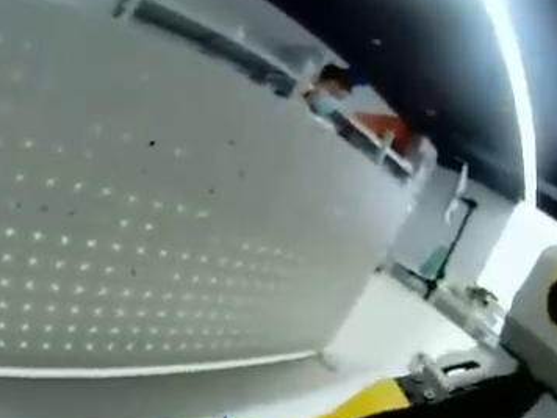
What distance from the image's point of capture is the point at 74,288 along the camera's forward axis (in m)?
0.27

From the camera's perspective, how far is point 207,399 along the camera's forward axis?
0.38m

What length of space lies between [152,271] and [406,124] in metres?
4.89

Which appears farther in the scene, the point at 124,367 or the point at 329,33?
the point at 329,33

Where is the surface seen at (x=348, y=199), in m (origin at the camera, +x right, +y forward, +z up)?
(0.102, 0.482, 0.016)

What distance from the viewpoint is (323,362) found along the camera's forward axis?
62.3 cm

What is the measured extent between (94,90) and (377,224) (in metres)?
0.48

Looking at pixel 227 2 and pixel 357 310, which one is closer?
pixel 357 310

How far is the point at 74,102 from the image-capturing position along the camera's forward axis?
21.4cm

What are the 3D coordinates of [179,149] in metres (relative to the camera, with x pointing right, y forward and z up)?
(-0.088, 0.290, 0.056)

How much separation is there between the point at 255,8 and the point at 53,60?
316.4cm

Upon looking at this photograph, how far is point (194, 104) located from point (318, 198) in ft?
0.70

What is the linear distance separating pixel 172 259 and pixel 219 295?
0.09 meters

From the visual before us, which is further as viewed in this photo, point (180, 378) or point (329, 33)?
point (329, 33)

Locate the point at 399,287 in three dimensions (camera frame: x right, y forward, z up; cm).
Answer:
(73.4, 184.8, -42.9)

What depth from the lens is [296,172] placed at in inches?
15.55

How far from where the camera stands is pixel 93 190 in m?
0.25

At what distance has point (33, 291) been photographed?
0.24m

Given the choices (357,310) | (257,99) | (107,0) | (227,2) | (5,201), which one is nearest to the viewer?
(5,201)

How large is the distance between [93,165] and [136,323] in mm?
190

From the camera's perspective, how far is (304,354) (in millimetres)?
612

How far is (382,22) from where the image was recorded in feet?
8.56

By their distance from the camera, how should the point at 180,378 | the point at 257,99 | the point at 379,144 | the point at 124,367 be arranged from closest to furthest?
the point at 257,99, the point at 124,367, the point at 180,378, the point at 379,144
